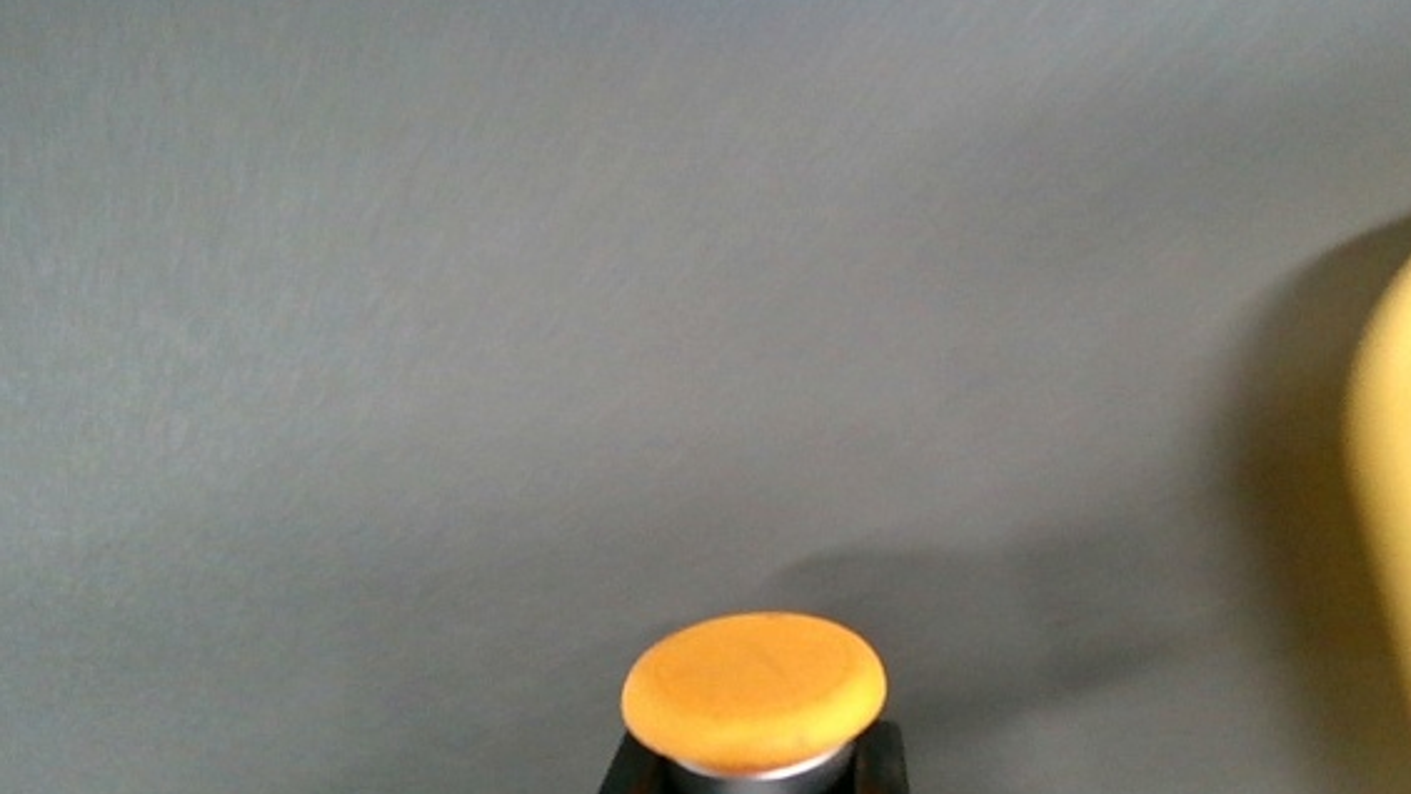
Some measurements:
What's the yellow-capped button located at column 740, row 695's width? Report lengths in centimeters.

3.8 centimetres

Checking: how far is the yellow-capped button located at column 740, row 695 from my camera right now? Report lengths in centimeters.

13.7 centimetres

